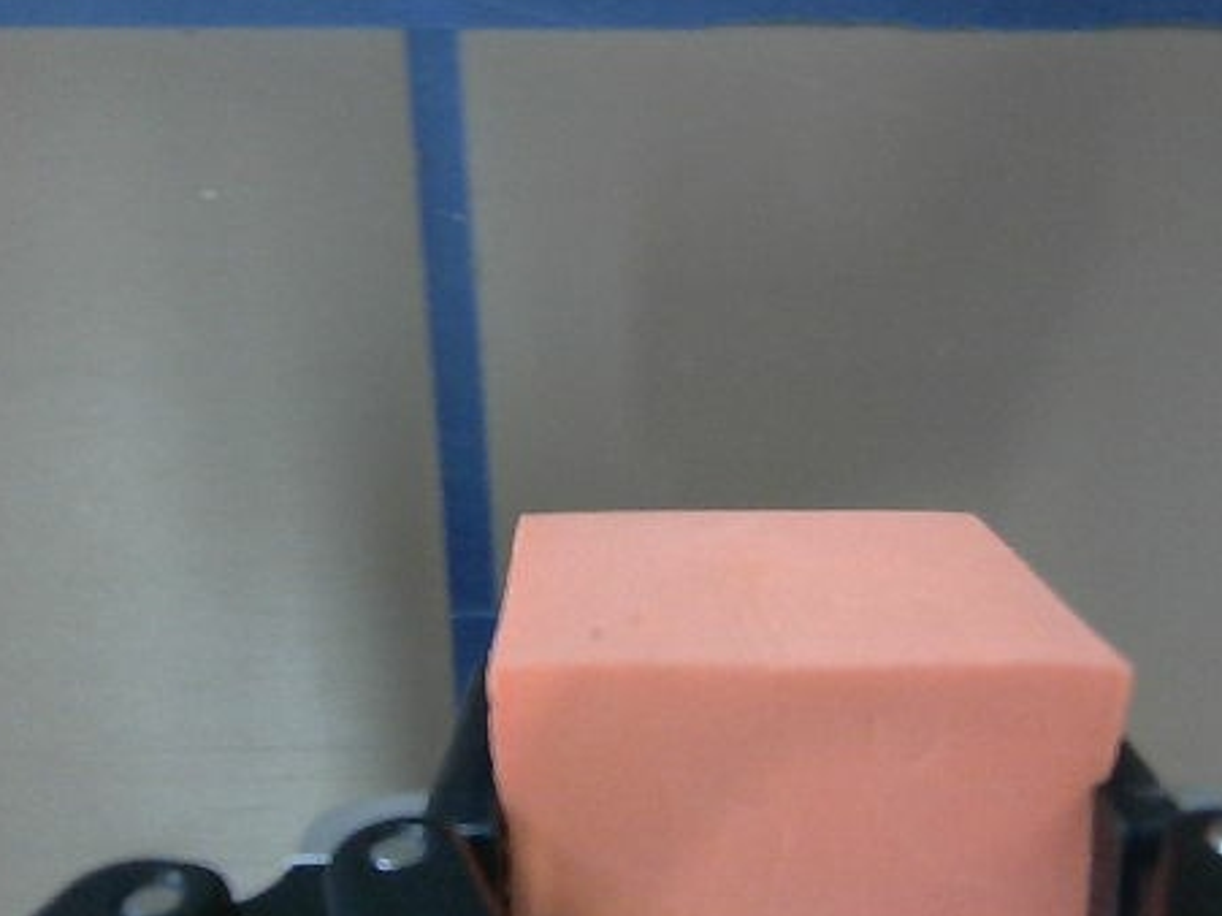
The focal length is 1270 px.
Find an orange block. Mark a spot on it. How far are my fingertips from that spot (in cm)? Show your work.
Where the fingertips would meet: at (774, 723), depth ≈ 15.9 cm
Orange block: at (803, 746), depth ≈ 11.8 cm
Forward = object depth − fingertip depth = 11.8 − 15.9 = -4.1 cm
Right of the fingertips ≈ 0.0 cm
Down from the fingertips ≈ -0.8 cm
Distance = √(forward² + right² + down²) = √((-4.1)² + 0.0² + (-0.8)²) = 4.2 cm
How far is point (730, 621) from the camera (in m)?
0.128
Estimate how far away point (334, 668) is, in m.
0.258
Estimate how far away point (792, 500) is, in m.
0.253
